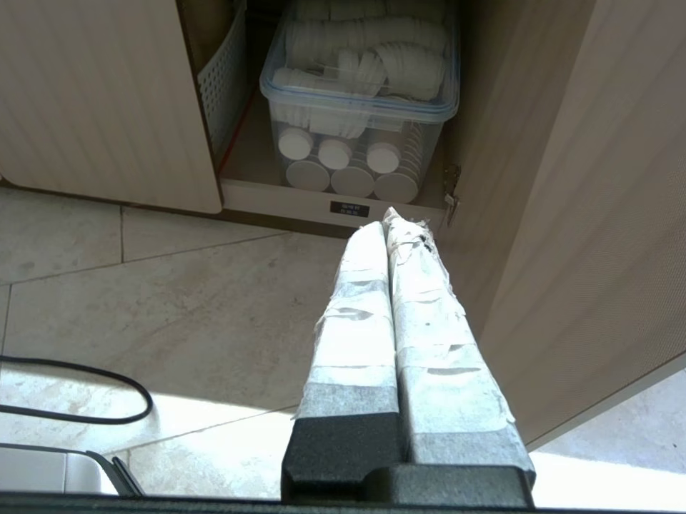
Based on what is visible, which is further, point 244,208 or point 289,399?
point 244,208

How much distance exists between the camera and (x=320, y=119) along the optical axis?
0.725 meters

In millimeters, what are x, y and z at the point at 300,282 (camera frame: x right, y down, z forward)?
(-80, 47, 855)

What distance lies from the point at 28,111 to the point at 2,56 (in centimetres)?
9.5

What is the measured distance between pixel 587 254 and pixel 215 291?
63.5 cm

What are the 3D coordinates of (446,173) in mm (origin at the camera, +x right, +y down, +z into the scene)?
(182, -147, 810)

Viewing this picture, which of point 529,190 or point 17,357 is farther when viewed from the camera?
point 17,357

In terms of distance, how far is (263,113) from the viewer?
0.988m

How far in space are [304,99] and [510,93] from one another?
301mm

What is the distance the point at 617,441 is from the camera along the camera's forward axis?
71.7 centimetres

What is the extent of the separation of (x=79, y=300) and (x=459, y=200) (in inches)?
26.38

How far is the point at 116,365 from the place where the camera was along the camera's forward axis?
74.0cm

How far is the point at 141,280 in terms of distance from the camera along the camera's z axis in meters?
0.835

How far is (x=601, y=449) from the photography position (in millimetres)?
708

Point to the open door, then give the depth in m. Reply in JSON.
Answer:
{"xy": [639, 200], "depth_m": 0.309}

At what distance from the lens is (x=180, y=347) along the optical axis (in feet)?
2.507

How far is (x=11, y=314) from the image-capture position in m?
0.779

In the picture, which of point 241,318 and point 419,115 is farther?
point 241,318
